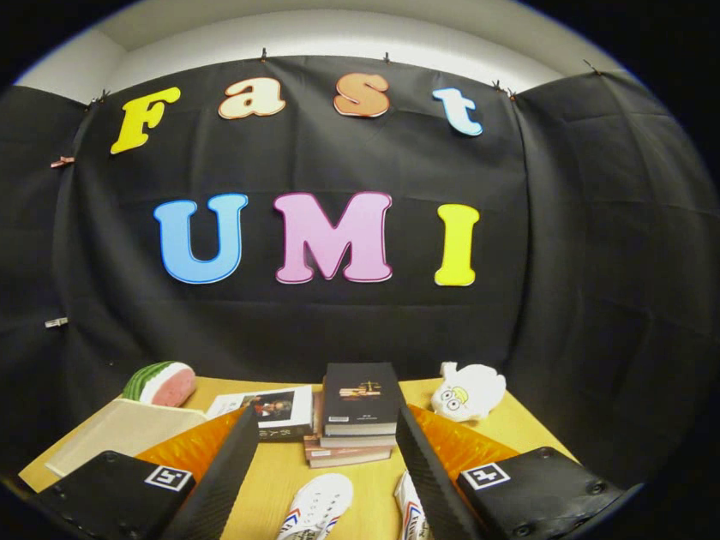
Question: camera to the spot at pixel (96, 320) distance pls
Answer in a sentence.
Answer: Measured from the camera, the spot at pixel (96, 320) is 75.9 cm away.

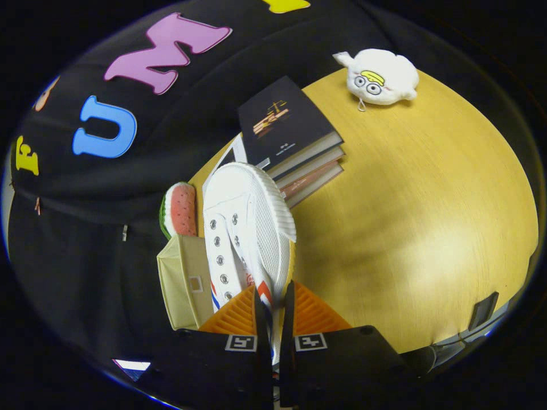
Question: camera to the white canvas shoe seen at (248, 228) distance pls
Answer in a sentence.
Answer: Measured from the camera, the white canvas shoe seen at (248, 228) is 13.2 cm away.

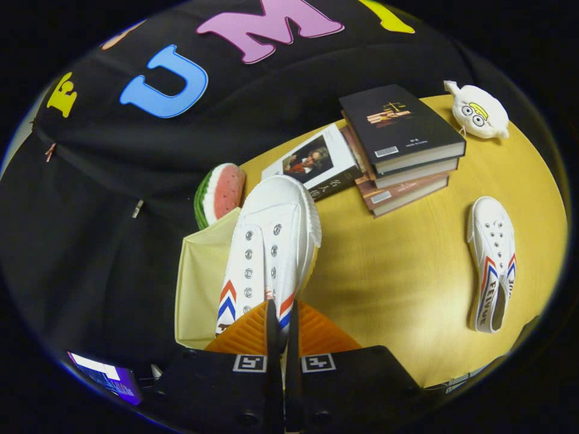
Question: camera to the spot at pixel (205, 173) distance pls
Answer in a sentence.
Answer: Measured from the camera, the spot at pixel (205, 173) is 90.6 cm away.

